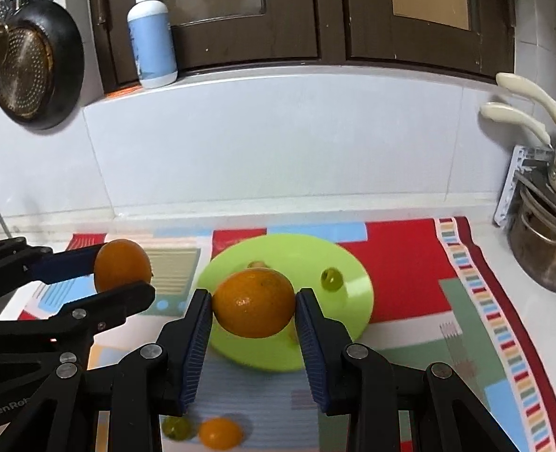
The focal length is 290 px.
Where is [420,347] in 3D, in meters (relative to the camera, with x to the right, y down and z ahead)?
(0.163, 0.137, 0.281)

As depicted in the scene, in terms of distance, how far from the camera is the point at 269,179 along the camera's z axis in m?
0.430

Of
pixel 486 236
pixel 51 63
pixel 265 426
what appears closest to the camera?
pixel 265 426

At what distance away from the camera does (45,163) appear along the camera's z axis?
1.299ft

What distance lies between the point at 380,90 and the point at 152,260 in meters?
0.421

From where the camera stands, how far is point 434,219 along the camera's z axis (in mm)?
442

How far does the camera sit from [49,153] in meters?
0.385

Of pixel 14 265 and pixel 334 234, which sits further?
pixel 334 234

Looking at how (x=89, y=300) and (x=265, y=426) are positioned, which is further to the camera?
(x=265, y=426)

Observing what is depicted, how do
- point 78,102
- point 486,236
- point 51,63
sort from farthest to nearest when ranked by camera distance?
point 486,236 > point 78,102 > point 51,63

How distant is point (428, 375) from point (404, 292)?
31.2 centimetres

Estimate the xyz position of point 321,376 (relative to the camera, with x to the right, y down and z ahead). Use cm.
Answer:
(1.3, 4.3, 7.6)

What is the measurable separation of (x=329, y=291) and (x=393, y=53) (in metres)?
0.369

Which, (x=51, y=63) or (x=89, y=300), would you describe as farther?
(x=51, y=63)

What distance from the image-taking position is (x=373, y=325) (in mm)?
313

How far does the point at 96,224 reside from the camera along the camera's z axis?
0.457 m

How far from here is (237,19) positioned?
0.348 meters

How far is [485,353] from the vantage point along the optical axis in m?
0.255

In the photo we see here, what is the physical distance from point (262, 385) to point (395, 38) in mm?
501

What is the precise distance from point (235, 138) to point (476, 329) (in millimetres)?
411

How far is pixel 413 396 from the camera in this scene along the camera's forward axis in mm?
65

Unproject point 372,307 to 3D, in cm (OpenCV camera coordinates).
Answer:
(10.9, 9.3, 31.2)

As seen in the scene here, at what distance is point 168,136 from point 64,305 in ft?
1.095
